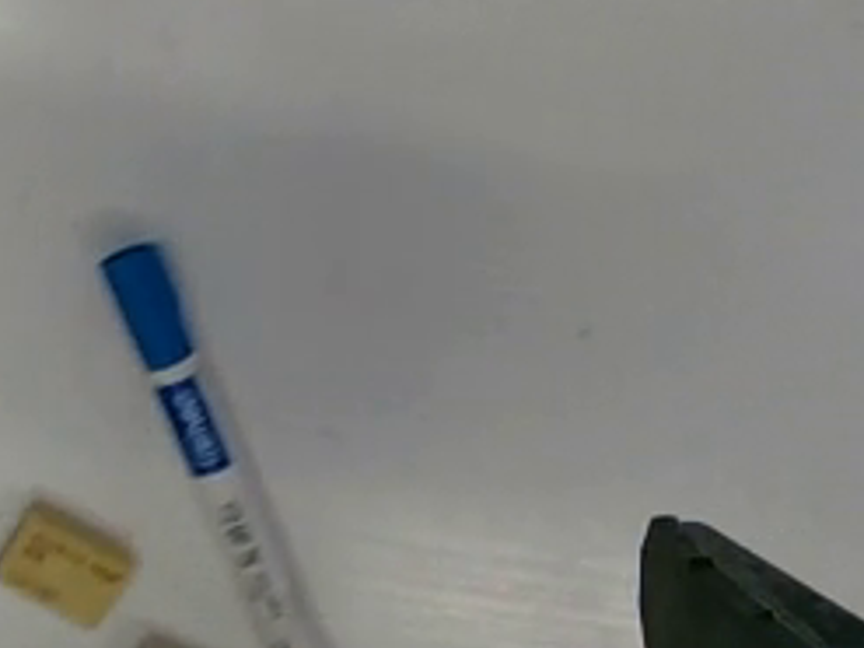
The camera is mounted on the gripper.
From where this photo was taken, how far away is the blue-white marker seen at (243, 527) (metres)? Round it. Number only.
0.38
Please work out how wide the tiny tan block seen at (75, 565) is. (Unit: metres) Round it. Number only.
0.03
